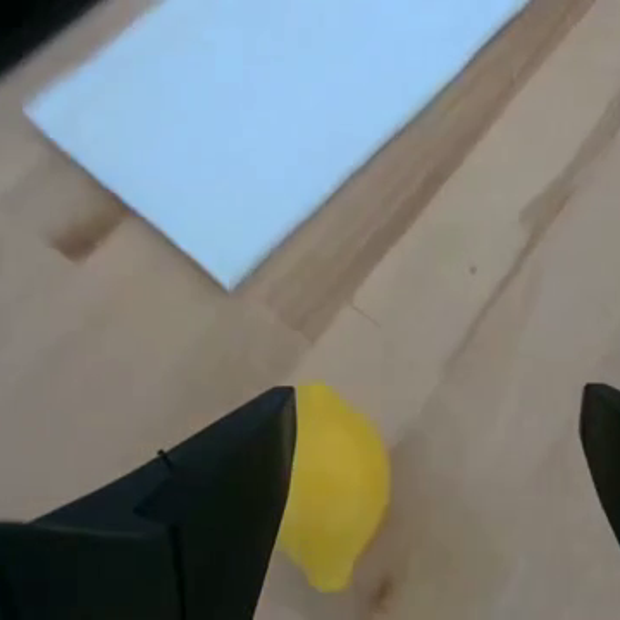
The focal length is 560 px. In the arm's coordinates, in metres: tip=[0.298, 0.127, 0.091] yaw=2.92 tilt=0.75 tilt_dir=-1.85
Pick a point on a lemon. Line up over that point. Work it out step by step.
Lemon: at (331, 486)
Spot straight below the gripper: (398, 469)
Gap right in the image ≈ -0.022 m
Gap up in the image ≈ -0.010 m
Image right, in the arm's axes = (cos(yaw), sin(yaw)) = (cos(2.92), sin(2.92)) = (-0.976, 0.220)
Image up, in the arm's axes = (-sin(yaw), cos(yaw)) = (-0.220, -0.976)
Move = gap right · image right + gap up · image up = -0.022 · (-0.976, 0.220) + (-0.010) · (-0.220, -0.976) = (0.024, 0.005) m
Goal = tip + move = (0.298, 0.127) + (0.024, 0.005) = (0.322, 0.132) m
Distance to move = √(0.024² + 0.005²) = 0.025 m
Already lined up (within 0.02 m)? 0.025 ≥ 0.02, so no
